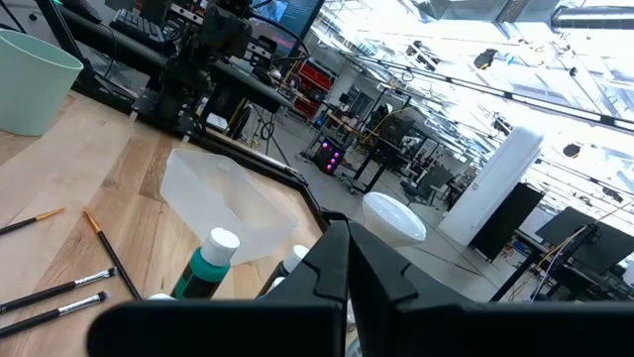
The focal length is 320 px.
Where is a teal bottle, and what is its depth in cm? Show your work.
Position in the image: (205, 271)
Edges: (191, 258), (223, 277)
Size in the image = sqrt((223 - 191)^2 + (277 - 258)^2) = 37 px
Physical size ≈ 3.1 cm
Distance = focal length * physical size / size in the image = 320 * 3.1 / 37 = 26.8 cm
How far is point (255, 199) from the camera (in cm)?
54.4
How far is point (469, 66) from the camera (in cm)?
530.3
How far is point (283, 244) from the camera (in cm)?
54.8
